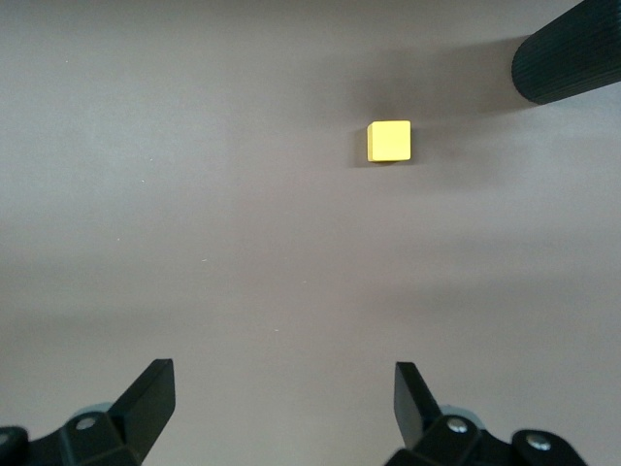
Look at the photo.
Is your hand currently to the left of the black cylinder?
yes
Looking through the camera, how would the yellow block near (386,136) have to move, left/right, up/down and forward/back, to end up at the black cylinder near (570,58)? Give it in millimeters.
180 to the right, then 62 up, then 84 back
